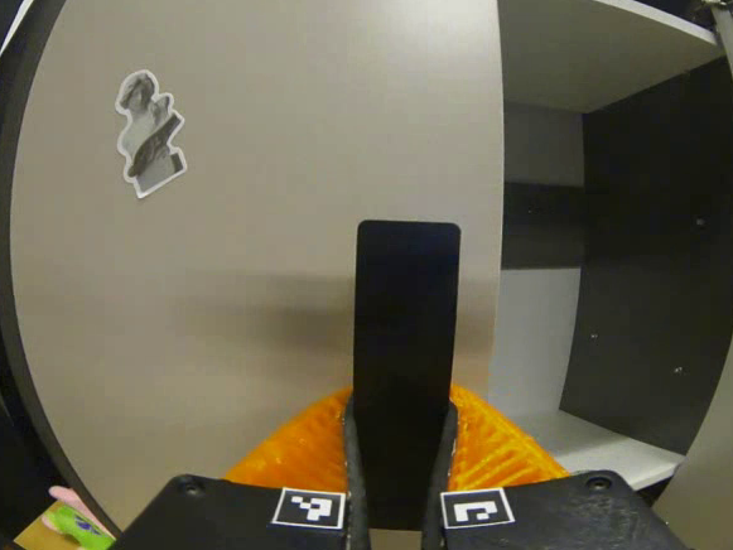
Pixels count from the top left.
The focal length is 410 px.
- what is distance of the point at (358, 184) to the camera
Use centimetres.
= 16.5
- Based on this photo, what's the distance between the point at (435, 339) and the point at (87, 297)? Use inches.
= 6.7
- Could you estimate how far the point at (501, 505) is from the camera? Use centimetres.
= 7.7
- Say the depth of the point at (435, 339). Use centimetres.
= 13.4
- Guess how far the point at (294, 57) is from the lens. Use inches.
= 6.0
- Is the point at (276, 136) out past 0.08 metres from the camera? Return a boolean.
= True
